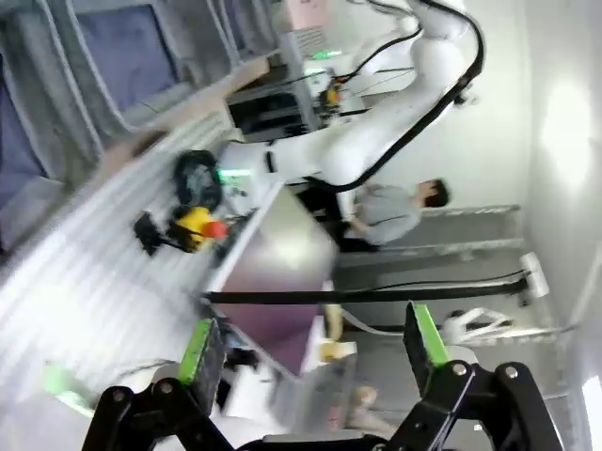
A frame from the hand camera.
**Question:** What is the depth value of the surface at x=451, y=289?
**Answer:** Roughly 1.6 feet

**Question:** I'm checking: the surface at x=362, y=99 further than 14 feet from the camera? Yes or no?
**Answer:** No

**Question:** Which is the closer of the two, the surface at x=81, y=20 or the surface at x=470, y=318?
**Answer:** The surface at x=81, y=20

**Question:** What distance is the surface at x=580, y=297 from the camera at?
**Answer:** Roughly 7.0 feet

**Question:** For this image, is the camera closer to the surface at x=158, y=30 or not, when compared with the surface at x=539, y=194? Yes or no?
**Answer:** Yes

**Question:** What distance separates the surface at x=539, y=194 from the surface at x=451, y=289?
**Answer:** Roughly 11.3 feet

